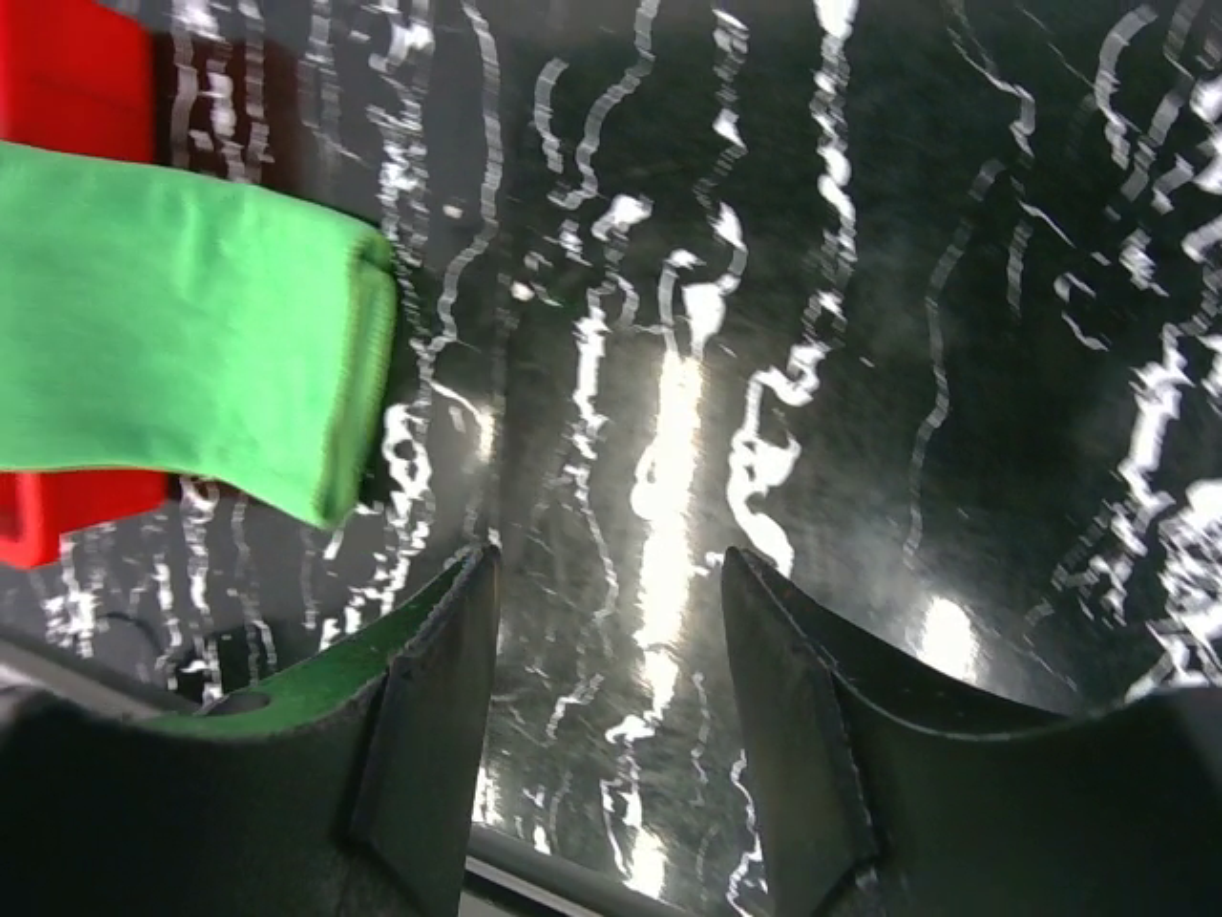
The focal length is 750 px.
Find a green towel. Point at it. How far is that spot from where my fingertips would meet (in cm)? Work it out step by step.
Where the fingertips would meet: pixel (609, 564), depth ~ 14.9 cm
Green towel: pixel (197, 323), depth ~ 33.1 cm
Ahead = object depth - fingertip depth = 33.1 - 14.9 = 18.2 cm
Right of the fingertips ~ -18.6 cm
Down from the fingertips ~ -8.3 cm
Straight-line distance = sqrt(ahead**2 + right**2 + down**2) = sqrt(18.2**2 + (-18.6)**2 + (-8.3)**2) = 27.3 cm
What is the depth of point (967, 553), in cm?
24.8
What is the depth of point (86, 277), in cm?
30.9
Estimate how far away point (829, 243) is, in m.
0.253
